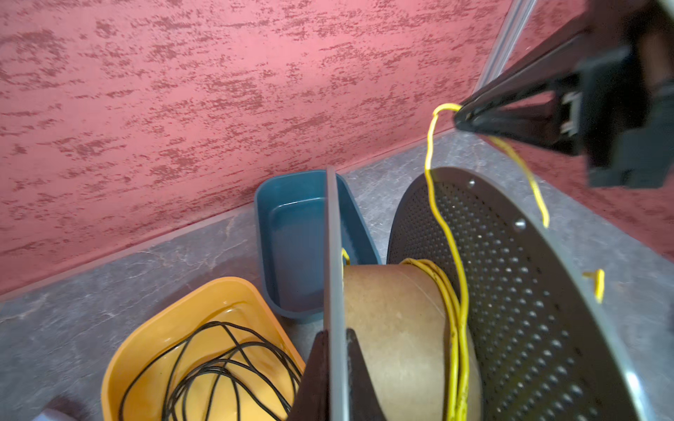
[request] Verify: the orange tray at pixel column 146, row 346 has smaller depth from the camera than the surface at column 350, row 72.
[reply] Yes.
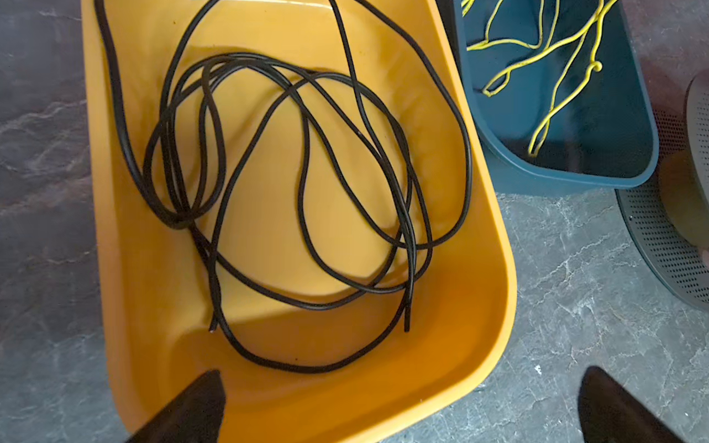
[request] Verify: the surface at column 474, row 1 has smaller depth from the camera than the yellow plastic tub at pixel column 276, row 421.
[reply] No.
